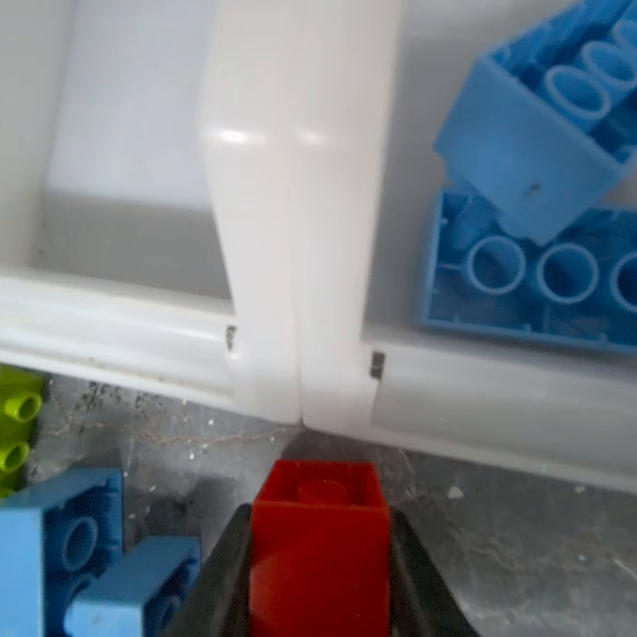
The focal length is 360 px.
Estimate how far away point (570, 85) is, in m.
0.068
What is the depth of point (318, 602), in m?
0.073
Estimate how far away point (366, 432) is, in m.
0.079
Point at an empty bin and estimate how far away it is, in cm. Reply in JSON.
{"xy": [52, 325], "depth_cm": 8.3}
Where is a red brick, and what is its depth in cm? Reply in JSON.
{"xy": [320, 556], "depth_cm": 7.5}
